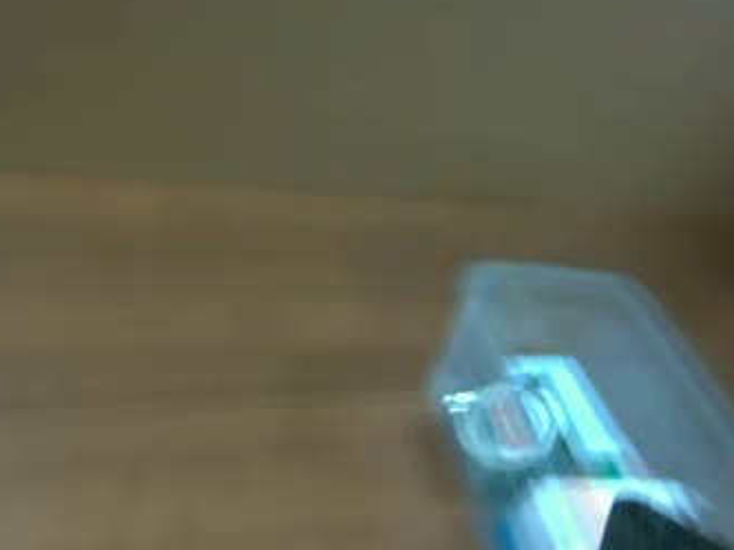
As far as I can tell, the spot at (133,411) is 0.427 meters from the camera.
In this image, the spot at (288,283) is behind the spot at (564,429) by roughly 0.083 meters.
Depth comparison of the spot at (527,354) and the spot at (129,471): the farther is the spot at (527,354).
